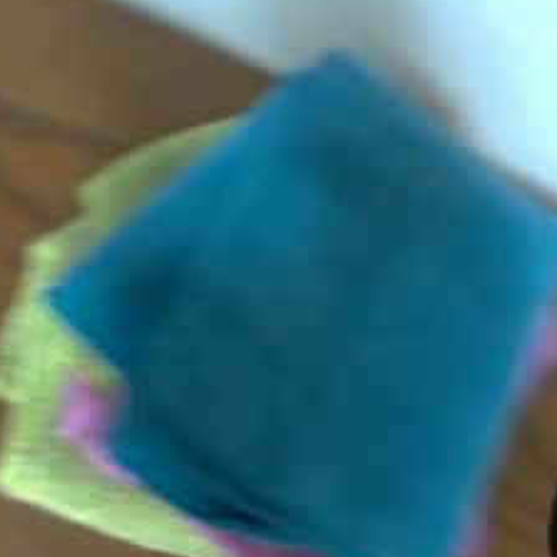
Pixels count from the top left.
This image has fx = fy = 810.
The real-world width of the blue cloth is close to 13 centimetres.
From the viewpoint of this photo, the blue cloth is 26 centimetres away.
